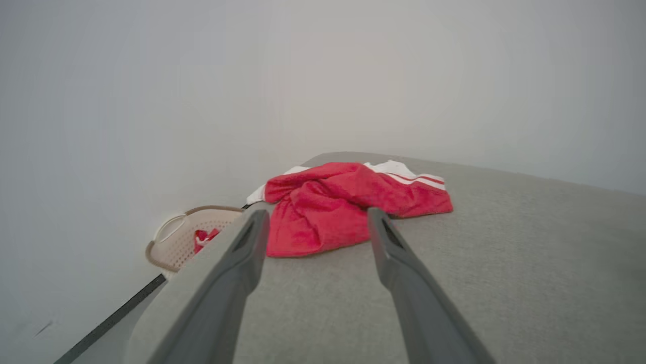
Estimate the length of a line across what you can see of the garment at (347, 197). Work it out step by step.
True size ≈ 11.1 cm
Edge pixels: (339, 161), (359, 243)
Size in pixels = √((359 - 339)² + (243 - 161)²) = 84 px
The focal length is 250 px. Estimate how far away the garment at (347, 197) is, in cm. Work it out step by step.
Depth = focal length · true size / size in pixels = 250 · 11.1 / 84 = 33.0 cm
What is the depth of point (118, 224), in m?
0.65
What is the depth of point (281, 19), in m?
0.63
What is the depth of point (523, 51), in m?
0.47
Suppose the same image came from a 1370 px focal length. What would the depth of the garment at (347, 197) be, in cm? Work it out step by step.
Depth = focal length · true size / size in pixels = 1370 · 11.1 / 84 = 181.0 cm
